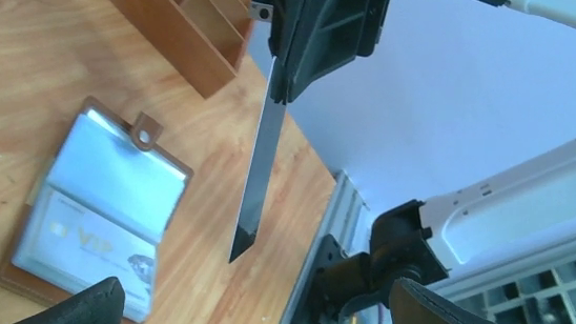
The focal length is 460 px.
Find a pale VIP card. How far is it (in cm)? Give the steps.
Pixel: (83, 244)
Opposite edges: (41, 223), (153, 283)
Apparent size = √((153 - 41)² + (283 - 223)²) = 127 px
Real size ≈ 8.6 cm
Distance = focal length · real size / apparent size = 460 · 8.6 / 127 = 31.1 cm
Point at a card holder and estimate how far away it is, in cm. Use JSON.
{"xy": [12, 278], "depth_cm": 25.7}
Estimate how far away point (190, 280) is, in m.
0.380
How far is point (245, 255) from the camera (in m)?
0.458
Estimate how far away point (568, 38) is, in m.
0.612
